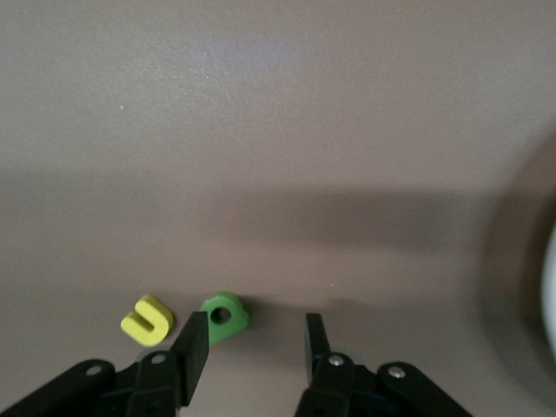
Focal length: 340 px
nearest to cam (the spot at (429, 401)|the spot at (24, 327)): the spot at (429, 401)
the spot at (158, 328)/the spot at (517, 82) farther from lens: the spot at (158, 328)
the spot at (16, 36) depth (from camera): 17.2 cm
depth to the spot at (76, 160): 18.2 cm
